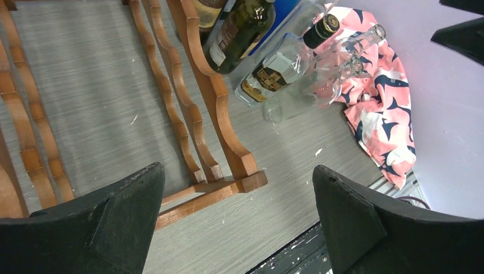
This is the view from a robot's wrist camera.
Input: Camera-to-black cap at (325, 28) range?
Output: Roughly 347 mm
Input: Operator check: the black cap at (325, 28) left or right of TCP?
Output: Right
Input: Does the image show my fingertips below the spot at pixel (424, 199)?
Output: No
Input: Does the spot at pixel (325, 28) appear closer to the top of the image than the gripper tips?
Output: Yes
